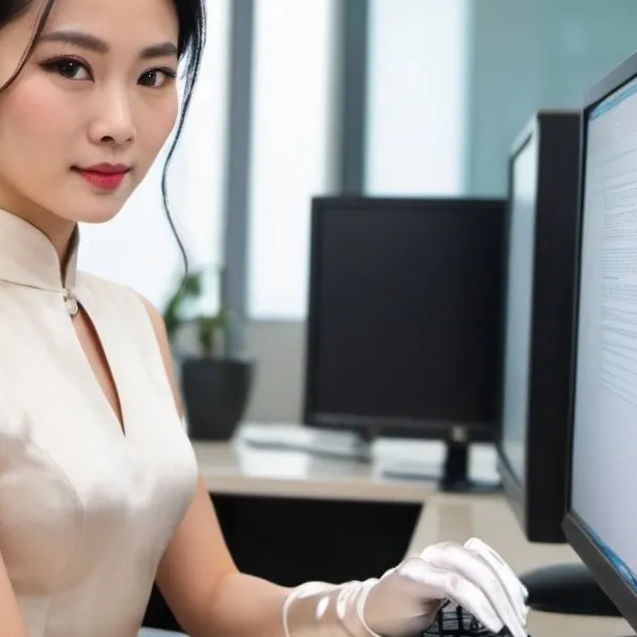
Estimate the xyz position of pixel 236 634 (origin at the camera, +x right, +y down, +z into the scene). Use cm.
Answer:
(-7, 28, 119)

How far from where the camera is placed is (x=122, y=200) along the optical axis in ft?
3.68

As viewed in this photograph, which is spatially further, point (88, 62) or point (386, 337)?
point (386, 337)

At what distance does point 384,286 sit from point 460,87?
2097mm

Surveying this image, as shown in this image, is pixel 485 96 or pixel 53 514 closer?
pixel 53 514

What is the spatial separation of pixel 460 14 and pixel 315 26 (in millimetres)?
518

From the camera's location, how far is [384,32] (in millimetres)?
4142

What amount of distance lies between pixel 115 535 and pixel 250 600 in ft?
0.52

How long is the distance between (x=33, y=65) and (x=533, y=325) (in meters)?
0.59

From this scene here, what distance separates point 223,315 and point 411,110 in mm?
1799

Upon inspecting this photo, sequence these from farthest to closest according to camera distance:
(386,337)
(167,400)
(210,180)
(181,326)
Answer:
(210,180), (181,326), (386,337), (167,400)

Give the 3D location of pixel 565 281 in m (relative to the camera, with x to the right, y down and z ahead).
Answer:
(0.25, -0.04, 1.38)

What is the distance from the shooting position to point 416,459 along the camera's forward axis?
233 centimetres

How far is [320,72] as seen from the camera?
387cm

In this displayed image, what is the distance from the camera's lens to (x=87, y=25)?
1.08 m

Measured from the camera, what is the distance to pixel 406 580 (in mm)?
1051

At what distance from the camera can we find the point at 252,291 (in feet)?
12.7

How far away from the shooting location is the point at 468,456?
6.97 ft

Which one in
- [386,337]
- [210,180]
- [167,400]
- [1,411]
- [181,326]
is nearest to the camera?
[1,411]

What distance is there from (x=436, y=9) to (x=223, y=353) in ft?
6.36

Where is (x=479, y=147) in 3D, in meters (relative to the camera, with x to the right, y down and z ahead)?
(0.49, -0.52, 4.11)

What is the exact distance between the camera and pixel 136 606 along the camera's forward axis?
3.87 feet
